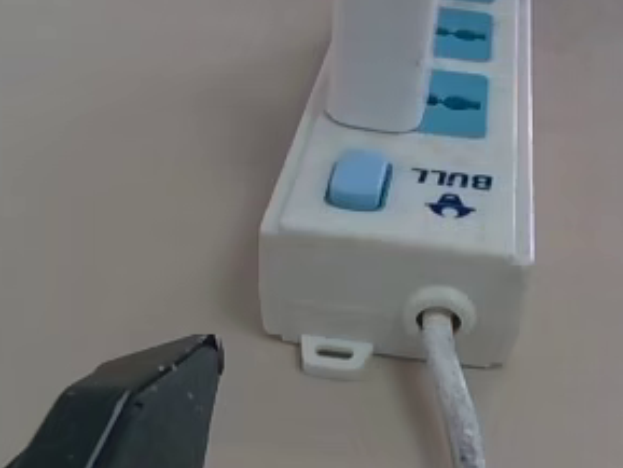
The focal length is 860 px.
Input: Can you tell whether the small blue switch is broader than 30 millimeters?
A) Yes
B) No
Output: B
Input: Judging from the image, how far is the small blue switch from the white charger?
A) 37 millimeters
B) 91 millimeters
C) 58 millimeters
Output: A
